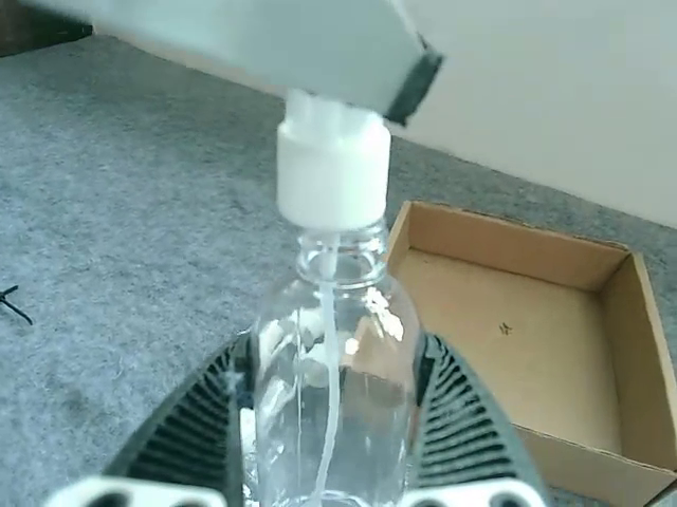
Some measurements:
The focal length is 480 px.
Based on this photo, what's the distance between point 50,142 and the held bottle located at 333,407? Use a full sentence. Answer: The held bottle located at 333,407 lies at a distance from point 50,142 of about 44.2 cm.
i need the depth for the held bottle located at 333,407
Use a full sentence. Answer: From where the picture was taken, the held bottle located at 333,407 is about 11.1 cm away.
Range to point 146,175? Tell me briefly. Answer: Point 146,175 appears at a camera distance of 40.4 cm.
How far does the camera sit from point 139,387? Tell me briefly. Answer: The camera is separated from point 139,387 by 25.1 cm.
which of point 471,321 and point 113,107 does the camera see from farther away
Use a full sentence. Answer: Ranking point 471,321 and point 113,107 by depth, the farther comes out as point 113,107.
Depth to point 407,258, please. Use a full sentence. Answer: In this image, the depth of point 407,258 is roughly 34.5 cm.
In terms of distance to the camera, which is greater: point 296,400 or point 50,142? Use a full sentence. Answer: As for point 296,400 and point 50,142, the farther away is point 50,142.
